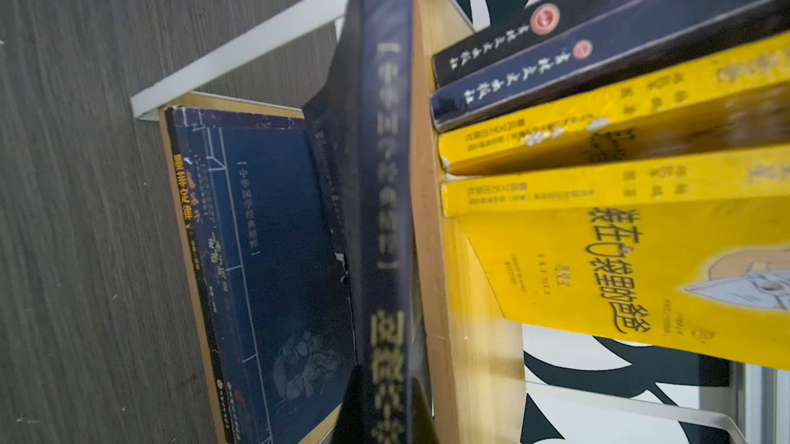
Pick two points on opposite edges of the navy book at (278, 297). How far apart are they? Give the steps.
Real span ≈ 19.1 cm
Opposite edges: (239, 113), (307, 434)
Span in the image = √((307 − 239)² + (434 − 113)²) = 328 px
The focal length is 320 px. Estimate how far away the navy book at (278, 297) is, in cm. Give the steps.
Depth = focal length × real span ÷ span in the image = 320 × 19.1 ÷ 328 = 18.6 cm
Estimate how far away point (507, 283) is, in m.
0.181
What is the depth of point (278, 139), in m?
0.185
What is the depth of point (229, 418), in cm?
20.9
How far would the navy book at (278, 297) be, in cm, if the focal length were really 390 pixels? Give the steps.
Depth = focal length × real span ÷ span in the image = 390 × 19.1 ÷ 328 = 22.7 cm
